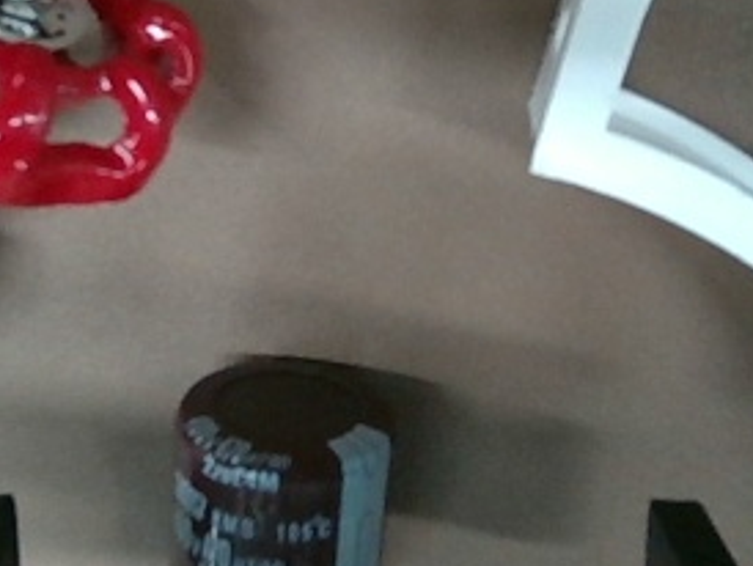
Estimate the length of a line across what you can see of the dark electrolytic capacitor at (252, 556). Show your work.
Real span ≈ 2.7 cm
Edges: (176, 553), (379, 562)
Apparent span = sqrt((379 - 176)^2 + (562 - 553)^2) = 203 px
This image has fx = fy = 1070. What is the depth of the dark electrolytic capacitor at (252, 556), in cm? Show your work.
Distance from the camera = focal length * real span / apparent span = 1070 * 2.7 / 203 = 14.2 cm
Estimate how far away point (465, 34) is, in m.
0.14
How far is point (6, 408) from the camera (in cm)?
16.5
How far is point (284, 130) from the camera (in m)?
0.15
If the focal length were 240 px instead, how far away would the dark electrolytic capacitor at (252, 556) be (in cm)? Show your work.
Distance from the camera = focal length * real span / apparent span = 240 * 2.7 / 203 = 3.2 cm
